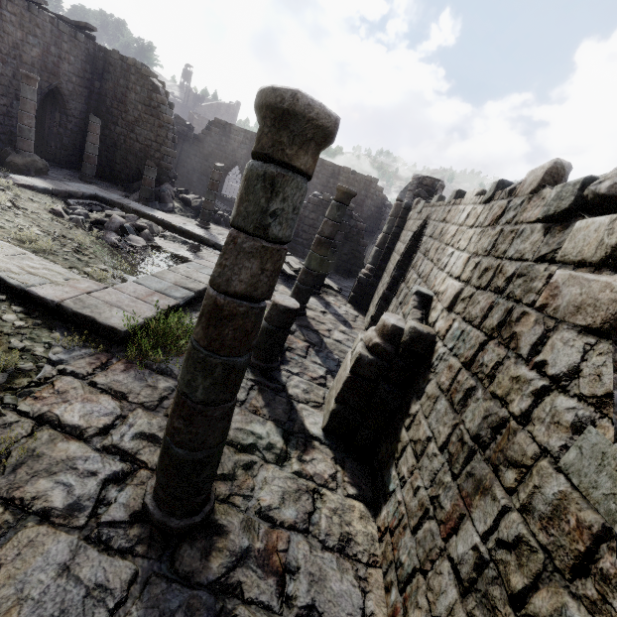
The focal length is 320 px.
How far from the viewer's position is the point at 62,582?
2.57 metres

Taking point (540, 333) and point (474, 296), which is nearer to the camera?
point (540, 333)

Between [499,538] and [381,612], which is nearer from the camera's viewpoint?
[499,538]

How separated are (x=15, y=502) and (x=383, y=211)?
27.3m

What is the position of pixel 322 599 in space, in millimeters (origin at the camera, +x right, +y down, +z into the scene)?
(137, 2808, 3085)

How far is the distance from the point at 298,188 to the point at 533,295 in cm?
226

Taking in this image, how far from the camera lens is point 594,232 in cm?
235

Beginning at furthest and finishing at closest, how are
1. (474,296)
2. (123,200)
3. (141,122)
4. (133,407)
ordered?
(141,122), (123,200), (133,407), (474,296)

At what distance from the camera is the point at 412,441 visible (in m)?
4.00

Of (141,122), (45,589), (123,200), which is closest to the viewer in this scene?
(45,589)

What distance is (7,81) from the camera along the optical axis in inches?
571

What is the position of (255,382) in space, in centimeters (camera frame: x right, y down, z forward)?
(-102, 141, 607)

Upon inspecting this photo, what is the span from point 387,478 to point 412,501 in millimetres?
842

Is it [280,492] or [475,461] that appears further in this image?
[280,492]

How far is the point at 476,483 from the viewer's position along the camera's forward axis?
8.61 feet

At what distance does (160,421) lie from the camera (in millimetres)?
4401

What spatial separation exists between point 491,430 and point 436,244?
4877mm

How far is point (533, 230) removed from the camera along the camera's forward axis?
3.27 meters

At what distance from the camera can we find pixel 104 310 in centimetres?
573

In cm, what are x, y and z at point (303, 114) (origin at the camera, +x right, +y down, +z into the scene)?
(-4, -125, 203)

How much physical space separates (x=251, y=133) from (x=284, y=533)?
29.4 m

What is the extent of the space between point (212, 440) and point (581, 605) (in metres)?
2.63

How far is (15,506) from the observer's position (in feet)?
9.57
